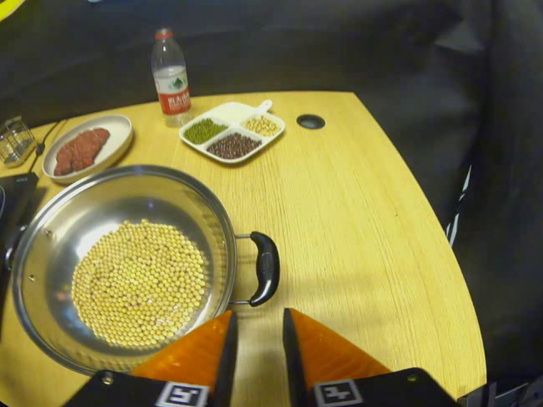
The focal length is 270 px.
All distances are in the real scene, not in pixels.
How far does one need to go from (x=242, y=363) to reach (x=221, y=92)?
0.60 meters

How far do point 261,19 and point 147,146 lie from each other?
1.243 feet

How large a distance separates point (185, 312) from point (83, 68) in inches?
25.36

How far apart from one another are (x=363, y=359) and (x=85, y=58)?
2.419 ft

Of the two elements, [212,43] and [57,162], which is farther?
[212,43]

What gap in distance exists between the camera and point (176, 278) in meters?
0.27

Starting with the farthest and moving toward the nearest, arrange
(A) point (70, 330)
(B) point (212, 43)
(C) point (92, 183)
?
(B) point (212, 43) > (C) point (92, 183) > (A) point (70, 330)

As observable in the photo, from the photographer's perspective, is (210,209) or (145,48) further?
(145,48)

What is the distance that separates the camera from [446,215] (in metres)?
0.74

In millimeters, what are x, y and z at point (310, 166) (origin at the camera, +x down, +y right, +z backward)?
(-66, 61, -409)

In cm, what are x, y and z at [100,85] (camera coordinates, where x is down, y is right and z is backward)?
(-33.1, -41.3, -49.5)

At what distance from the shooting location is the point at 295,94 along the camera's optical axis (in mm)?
578

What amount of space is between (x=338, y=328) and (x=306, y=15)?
0.62 metres

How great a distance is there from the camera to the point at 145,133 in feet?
1.59

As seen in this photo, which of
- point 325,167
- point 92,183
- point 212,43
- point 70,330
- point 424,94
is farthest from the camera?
point 424,94

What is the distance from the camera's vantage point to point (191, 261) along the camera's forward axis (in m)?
0.28

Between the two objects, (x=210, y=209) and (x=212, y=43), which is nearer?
(x=210, y=209)

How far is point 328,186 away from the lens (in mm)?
378

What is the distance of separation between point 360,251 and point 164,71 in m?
0.45

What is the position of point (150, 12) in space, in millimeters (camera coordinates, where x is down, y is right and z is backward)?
(-459, -244, -377)

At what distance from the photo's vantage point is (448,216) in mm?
742

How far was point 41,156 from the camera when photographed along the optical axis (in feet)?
1.43

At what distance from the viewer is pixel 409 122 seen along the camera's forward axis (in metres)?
0.61
